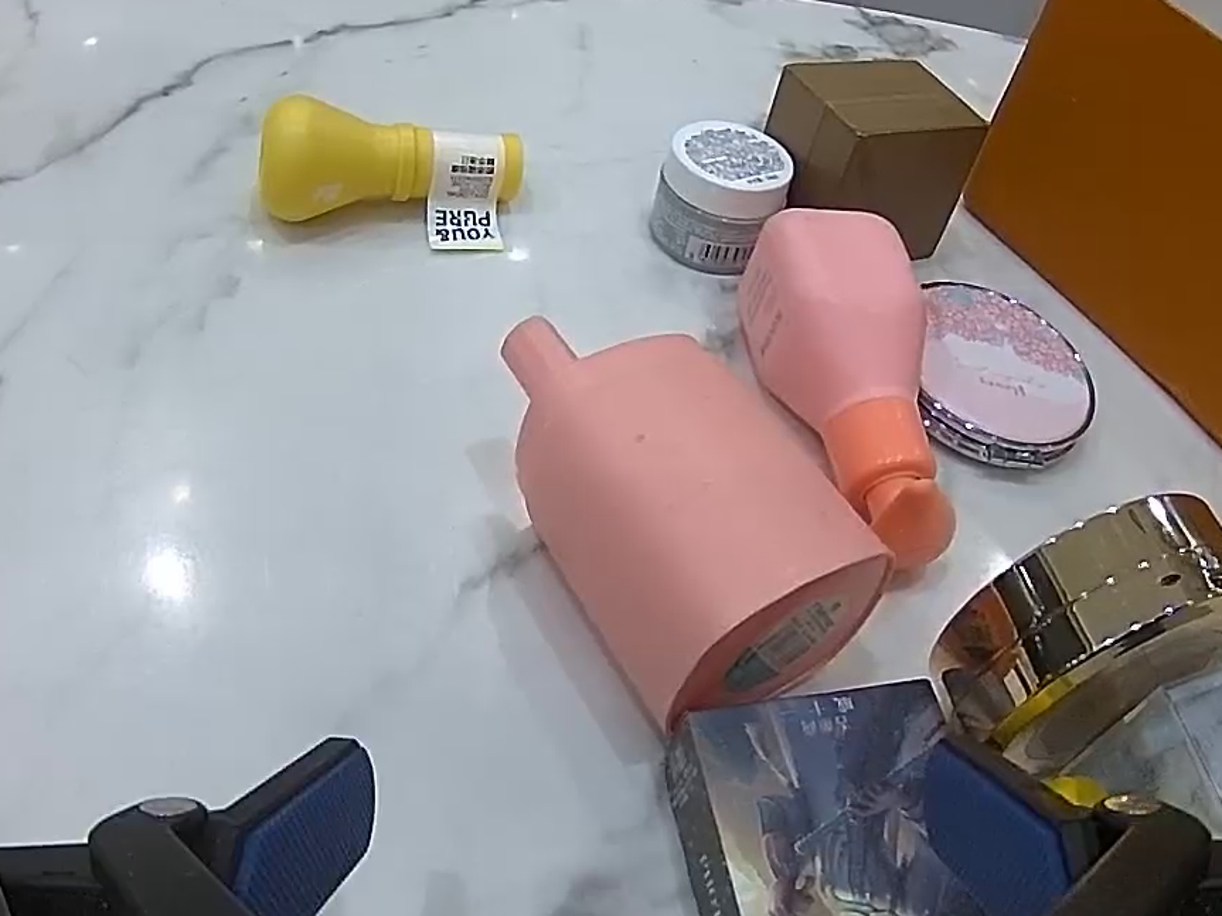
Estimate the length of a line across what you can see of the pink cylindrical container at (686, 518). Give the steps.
Actual size ≈ 5.5 cm
Edge pixels: (558, 570), (777, 422)
Size in the image = √((777 - 558)² + (570 - 422)²) = 264 px
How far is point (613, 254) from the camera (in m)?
0.33
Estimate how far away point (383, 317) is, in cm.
29.0
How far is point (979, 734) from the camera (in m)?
0.20
